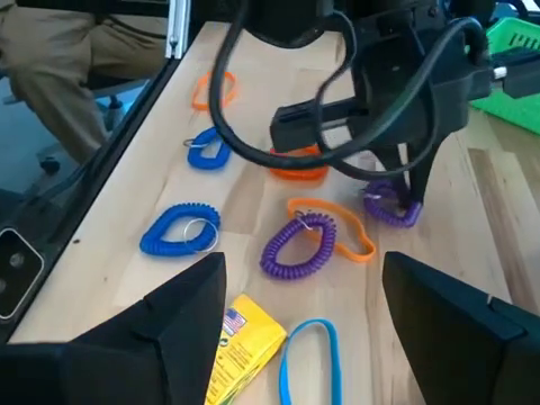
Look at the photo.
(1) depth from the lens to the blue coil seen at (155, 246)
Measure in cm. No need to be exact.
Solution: about 26 cm
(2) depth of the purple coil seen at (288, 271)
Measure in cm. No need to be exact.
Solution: about 25 cm
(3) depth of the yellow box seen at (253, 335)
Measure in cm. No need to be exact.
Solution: about 21 cm
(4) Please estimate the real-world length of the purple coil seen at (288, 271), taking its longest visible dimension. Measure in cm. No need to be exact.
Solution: about 6 cm
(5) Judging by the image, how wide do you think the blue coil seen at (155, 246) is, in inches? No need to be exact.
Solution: about 2 in
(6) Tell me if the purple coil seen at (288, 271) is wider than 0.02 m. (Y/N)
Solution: Y
